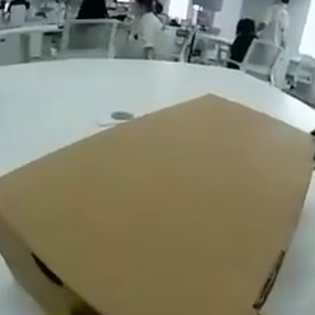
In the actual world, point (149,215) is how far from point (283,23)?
Approx. 384.3 cm
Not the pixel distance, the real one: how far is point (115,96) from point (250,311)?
Approx. 53.5 cm
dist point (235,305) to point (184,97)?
Approx. 56.8 cm
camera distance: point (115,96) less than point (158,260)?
No
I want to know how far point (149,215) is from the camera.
Approx. 12.6 cm
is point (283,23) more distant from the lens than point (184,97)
Yes
